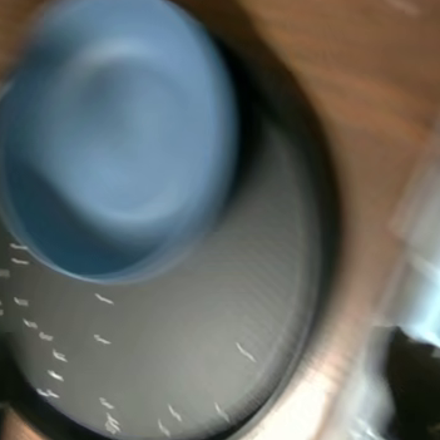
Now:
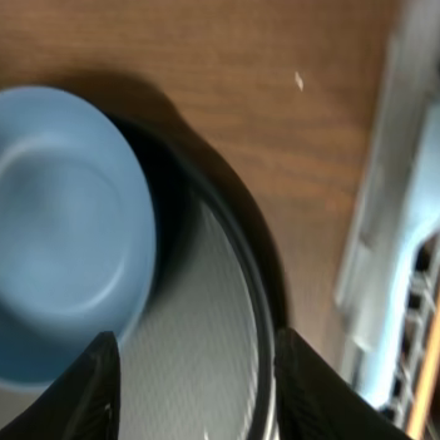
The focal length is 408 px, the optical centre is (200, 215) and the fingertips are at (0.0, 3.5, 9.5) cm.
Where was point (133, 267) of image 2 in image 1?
[196, 190]
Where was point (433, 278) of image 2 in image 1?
out of view
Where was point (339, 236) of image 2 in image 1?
[406, 169]
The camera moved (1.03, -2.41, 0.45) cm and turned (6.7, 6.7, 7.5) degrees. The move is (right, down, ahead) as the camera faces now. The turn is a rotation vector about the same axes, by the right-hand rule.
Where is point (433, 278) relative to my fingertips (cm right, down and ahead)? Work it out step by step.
Same point in image 1: out of view, so can't triangulate
Estimated depth: about 22.3 cm
Right of the camera = (x - centre x) * depth / focal length = (433 - 200) * 22.3 / 408 = 12.7 cm
Down from the camera = (y - centre y) * depth / focal length = (278 - 215) * 22.3 / 408 = 3.4 cm
Offset = (right, down, depth) - fingertips = (12.7, 3.4, 22.3) - (0.0, 3.5, 9.5) = (12.7, -0.1, 12.8) cm
Between the fingers? no
